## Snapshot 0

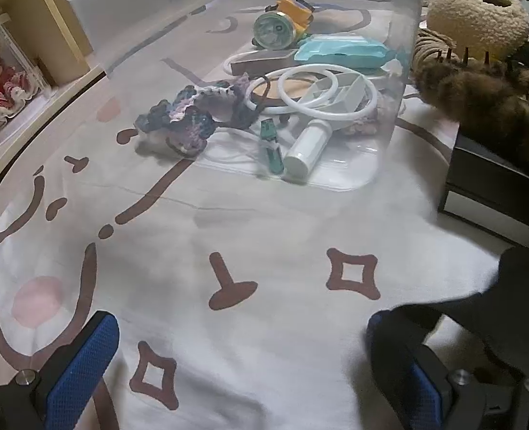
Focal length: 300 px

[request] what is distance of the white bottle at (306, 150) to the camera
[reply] ~194 millimeters.
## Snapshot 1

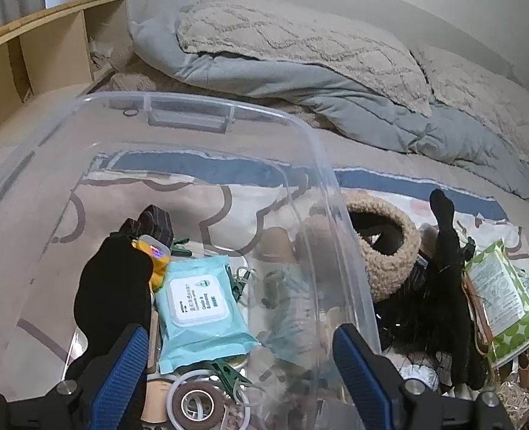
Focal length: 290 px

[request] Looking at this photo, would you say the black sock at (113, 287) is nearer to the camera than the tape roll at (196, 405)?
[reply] No.
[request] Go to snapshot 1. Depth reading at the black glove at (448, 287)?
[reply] ~285 millimeters.
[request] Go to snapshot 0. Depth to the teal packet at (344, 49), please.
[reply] ~256 millimeters.
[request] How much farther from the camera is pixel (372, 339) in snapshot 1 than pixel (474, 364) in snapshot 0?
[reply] 35 millimeters.
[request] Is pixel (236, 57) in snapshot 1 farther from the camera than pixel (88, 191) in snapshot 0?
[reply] Yes.
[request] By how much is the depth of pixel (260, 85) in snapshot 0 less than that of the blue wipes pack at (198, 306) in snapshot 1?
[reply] 65 millimeters.
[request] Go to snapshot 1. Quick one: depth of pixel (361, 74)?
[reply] ~638 millimeters.
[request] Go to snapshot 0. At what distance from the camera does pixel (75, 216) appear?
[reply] ~186 millimeters.
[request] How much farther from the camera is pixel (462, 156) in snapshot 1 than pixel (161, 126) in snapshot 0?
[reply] 476 millimeters.
